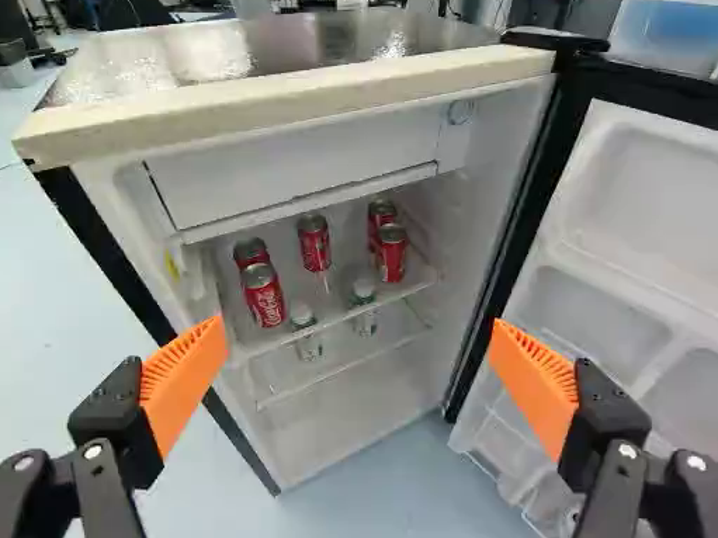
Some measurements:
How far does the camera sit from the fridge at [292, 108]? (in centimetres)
24.8
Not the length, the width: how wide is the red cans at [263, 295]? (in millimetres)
57
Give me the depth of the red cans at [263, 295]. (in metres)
0.515
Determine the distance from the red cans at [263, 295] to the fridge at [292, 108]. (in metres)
0.334
